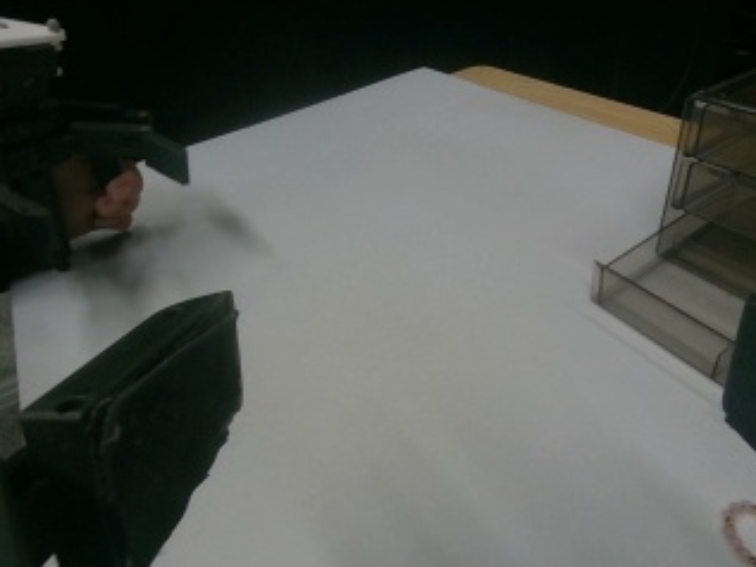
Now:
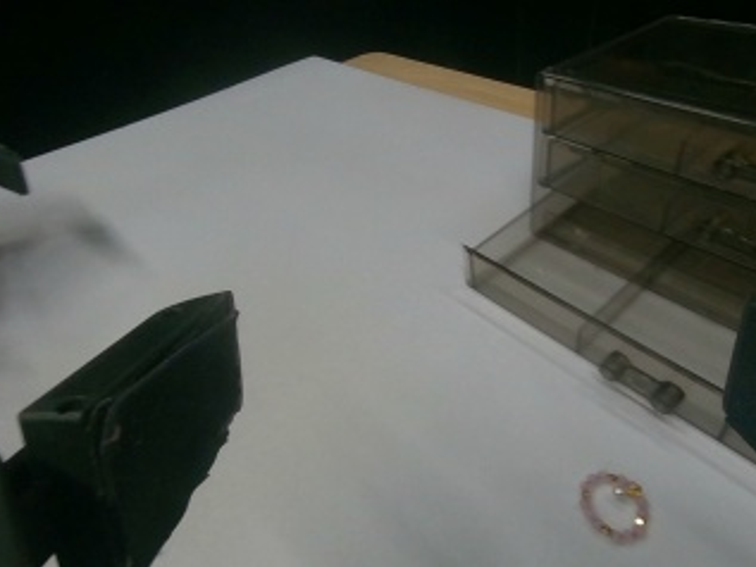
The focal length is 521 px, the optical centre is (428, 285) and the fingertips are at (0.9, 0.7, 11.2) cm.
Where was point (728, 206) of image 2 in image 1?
out of view
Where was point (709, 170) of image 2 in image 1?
out of view
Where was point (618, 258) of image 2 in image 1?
[754, 286]
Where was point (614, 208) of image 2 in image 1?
[755, 235]
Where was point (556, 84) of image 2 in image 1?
[707, 107]
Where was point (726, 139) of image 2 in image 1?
out of view
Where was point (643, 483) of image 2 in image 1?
out of view
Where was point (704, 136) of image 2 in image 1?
out of view
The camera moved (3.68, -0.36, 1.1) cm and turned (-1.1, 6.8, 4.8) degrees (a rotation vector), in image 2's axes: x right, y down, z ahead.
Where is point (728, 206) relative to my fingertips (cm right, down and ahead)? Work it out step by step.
In image 1: out of view, so can't triangulate
Estimated depth ≈ 23.1 cm
Right of the camera = (x − centre x) × depth ÷ focal length = (728 − 428) × 23.1 ÷ 521 = 13.3 cm
Down from the camera = (y − centre y) × depth ÷ focal length = (206 − 285) × 23.1 ÷ 521 = -3.5 cm
From the fingertips = (right, down, depth) − fingertips = (13.3, -3.5, 23.1) − (0.9, 0.7, 11.2) = (12.4, -4.2, 11.9) cm
Between the fingers? no
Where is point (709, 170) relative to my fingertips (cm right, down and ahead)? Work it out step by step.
In image 1: out of view, so can't triangulate
Estimated depth ≈ 23.1 cm
Right of the camera ≈ 12.6 cm
Down from the camera ≈ -5.2 cm
From the fingertips = (right, down, depth) − fingertips = (12.6, -5.2, 23.1) − (0.9, 0.7, 11.2) = (11.7, -5.9, 11.9) cm
Between the fingers? no
